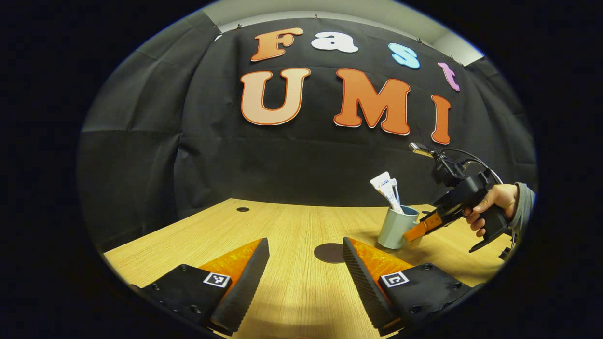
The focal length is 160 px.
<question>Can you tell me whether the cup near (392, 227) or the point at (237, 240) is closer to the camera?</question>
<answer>cup near (392, 227)</answer>
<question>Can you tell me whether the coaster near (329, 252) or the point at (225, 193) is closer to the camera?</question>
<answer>coaster near (329, 252)</answer>
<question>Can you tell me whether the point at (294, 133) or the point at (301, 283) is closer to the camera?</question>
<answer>point at (301, 283)</answer>
